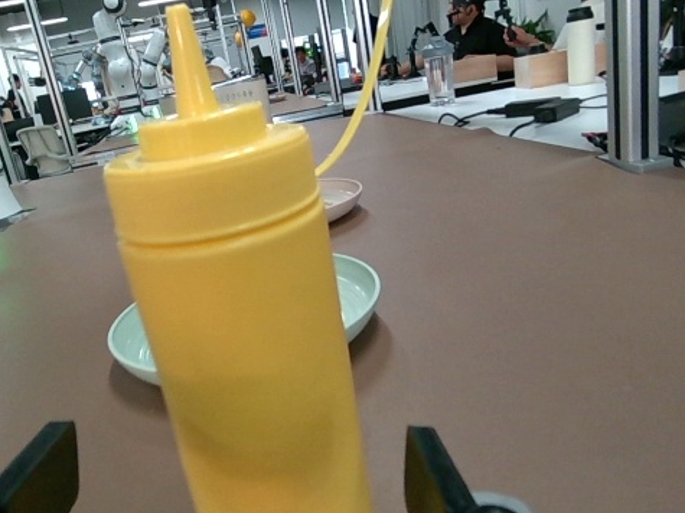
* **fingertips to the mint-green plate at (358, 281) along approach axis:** 26.6 centimetres.
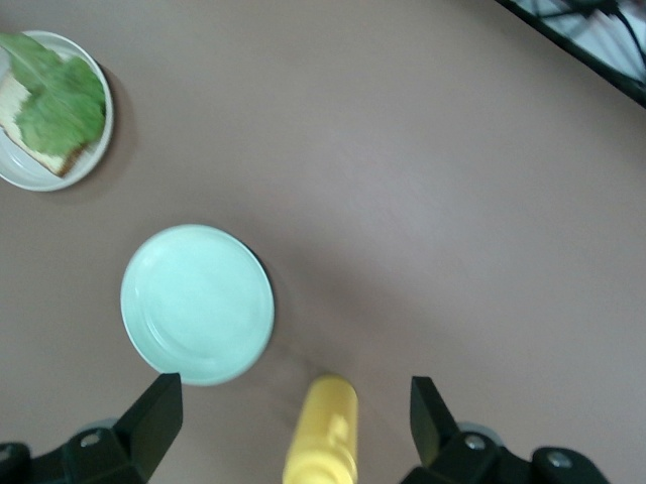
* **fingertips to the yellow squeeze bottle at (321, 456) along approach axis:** 15.1 centimetres.
